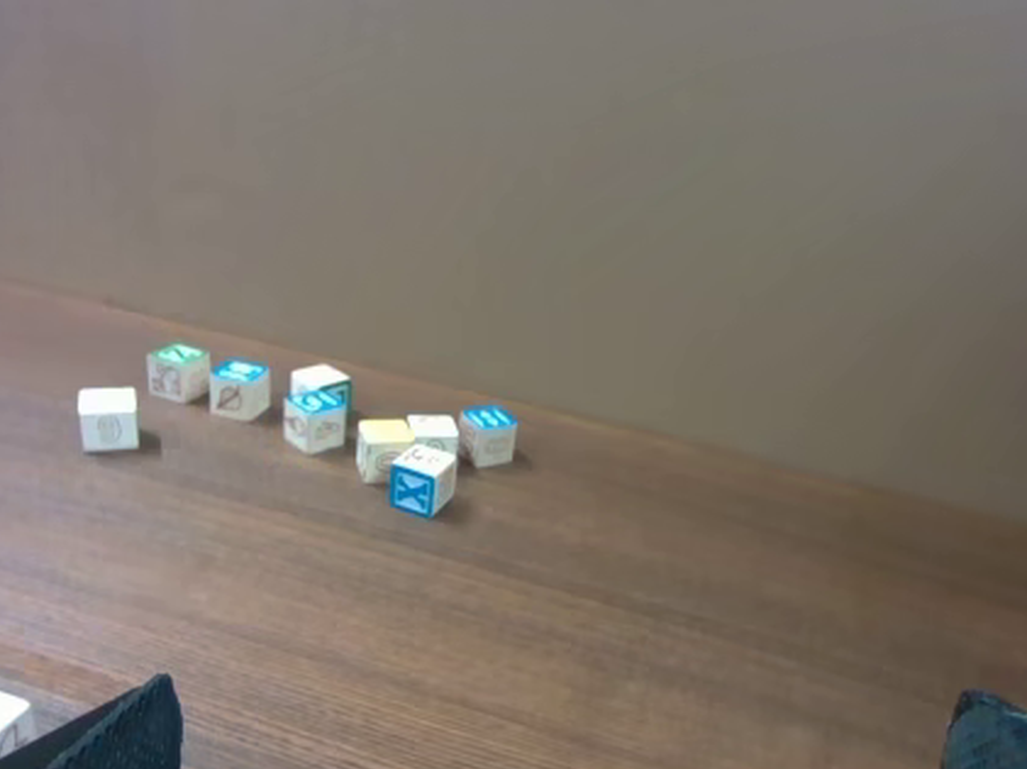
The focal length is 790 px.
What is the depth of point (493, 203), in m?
0.59
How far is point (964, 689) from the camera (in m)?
0.41
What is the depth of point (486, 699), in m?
0.35
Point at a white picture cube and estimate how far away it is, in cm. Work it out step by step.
Pixel: (108, 404)
Opposite edges: (108, 389), (108, 450)
Size in the image = 450 - 389 = 61 px
Real size ~ 3.7 cm
Distance = focal length * real size / size in the image = 790 * 3.7 / 61 = 47.9 cm
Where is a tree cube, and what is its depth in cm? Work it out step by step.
Pixel: (176, 364)
Opposite edges: (147, 372), (208, 372)
Size in the image = 208 - 147 = 61 px
Real size ~ 4.1 cm
Distance = focal length * real size / size in the image = 790 * 4.1 / 61 = 53.1 cm
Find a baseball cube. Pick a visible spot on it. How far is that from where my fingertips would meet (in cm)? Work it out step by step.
Where the fingertips would meet: pixel (561, 727), depth ~ 9.5 cm
Baseball cube: pixel (313, 411), depth ~ 51.5 cm
Ahead = object depth - fingertip depth = 51.5 - 9.5 = 42.0 cm
Right of the fingertips ~ -16.3 cm
Down from the fingertips ~ -5.1 cm
Distance = sqrt(ahead**2 + right**2 + down**2) = sqrt(42.0**2 + (-16.3)**2 + (-5.1)**2) = 45.3 cm
